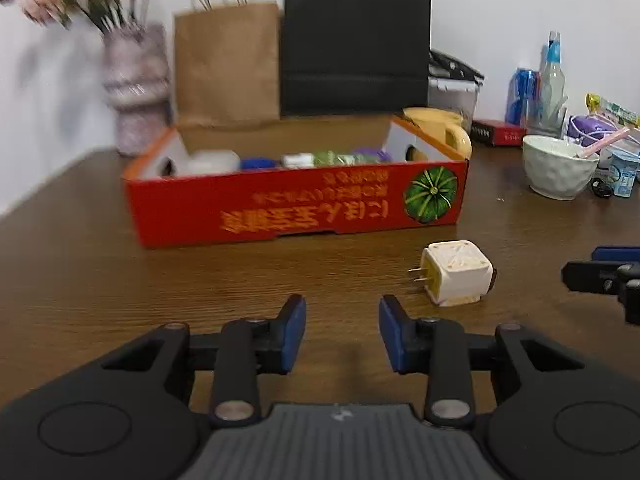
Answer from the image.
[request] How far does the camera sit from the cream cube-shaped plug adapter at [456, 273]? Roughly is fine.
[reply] 0.25 m
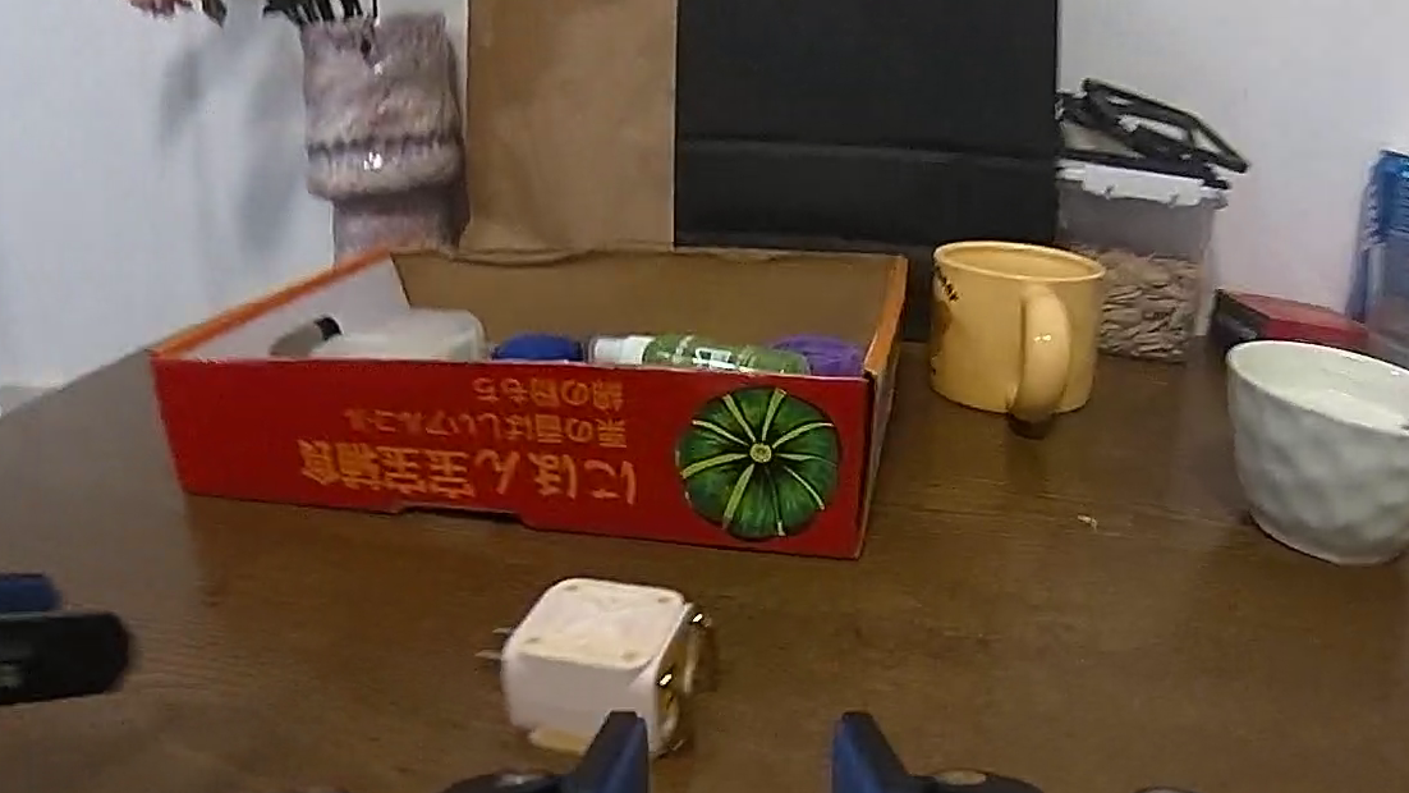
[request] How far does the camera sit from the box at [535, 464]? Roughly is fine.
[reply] 0.36 m
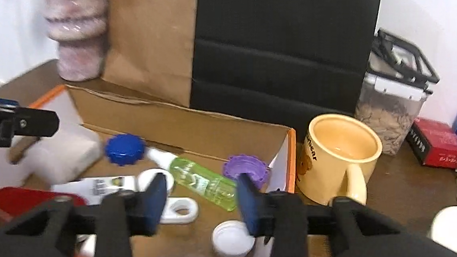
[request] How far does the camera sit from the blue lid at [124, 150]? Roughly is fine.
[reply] 0.38 m
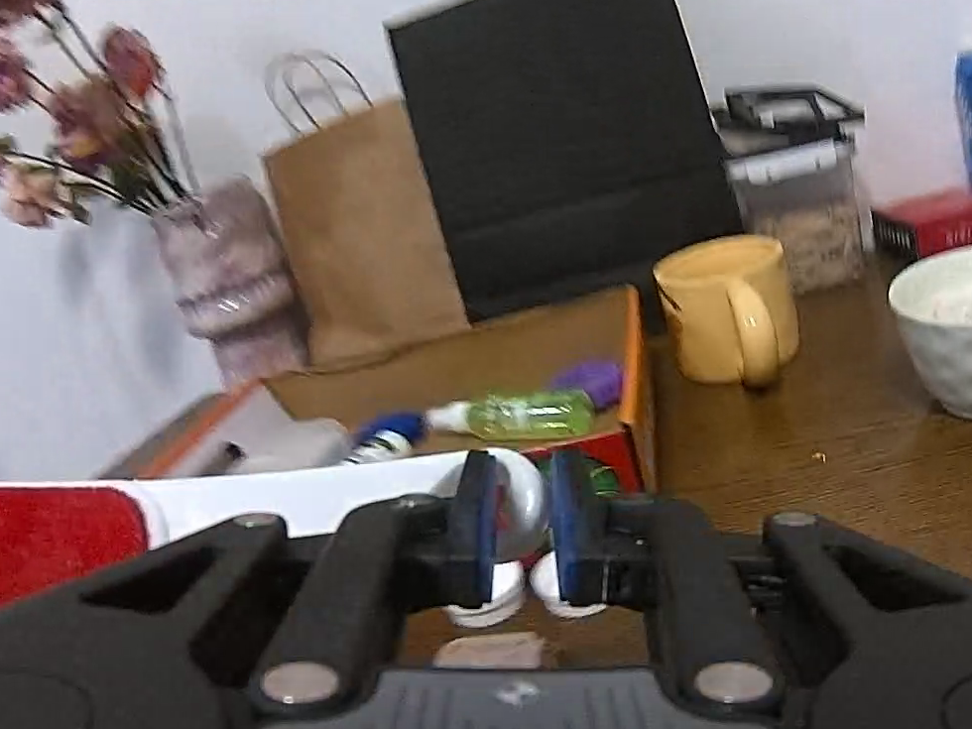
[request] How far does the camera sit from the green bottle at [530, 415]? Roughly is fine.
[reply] 0.49 m
